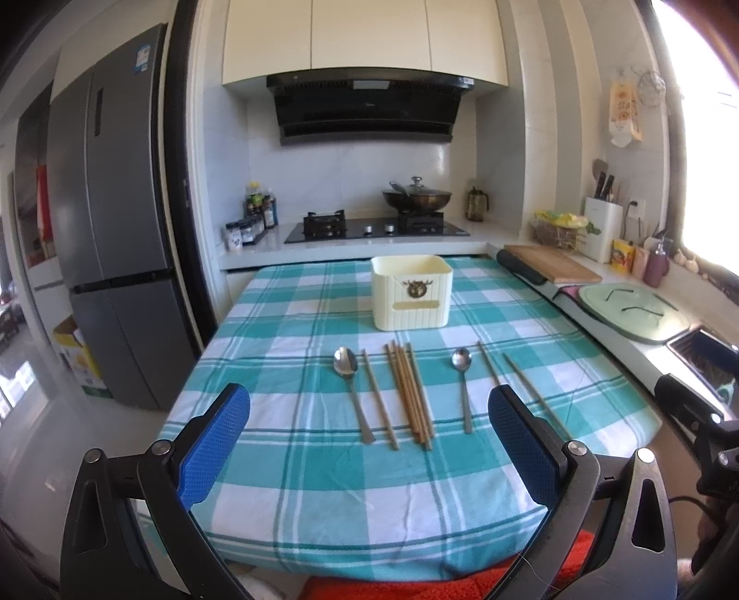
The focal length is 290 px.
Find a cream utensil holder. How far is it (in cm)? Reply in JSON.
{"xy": [411, 288], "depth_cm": 55.1}
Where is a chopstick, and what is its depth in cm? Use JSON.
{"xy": [378, 396], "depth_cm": 42.5}
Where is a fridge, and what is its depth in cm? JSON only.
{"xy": [134, 292], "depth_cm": 90.0}
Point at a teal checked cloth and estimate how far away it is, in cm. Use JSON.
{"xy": [306, 499], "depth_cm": 26.6}
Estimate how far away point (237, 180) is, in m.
1.14
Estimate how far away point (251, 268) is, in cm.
99.8
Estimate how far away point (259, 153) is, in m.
1.28
